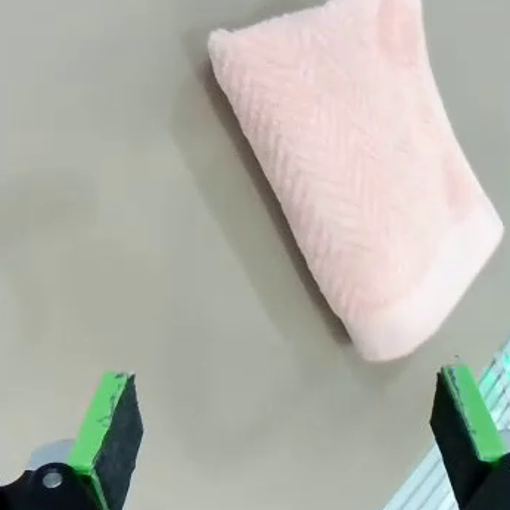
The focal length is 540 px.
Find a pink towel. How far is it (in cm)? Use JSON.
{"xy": [327, 84], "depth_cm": 35.3}
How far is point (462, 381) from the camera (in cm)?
13.4
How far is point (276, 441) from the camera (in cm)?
36.2
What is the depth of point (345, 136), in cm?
35.3
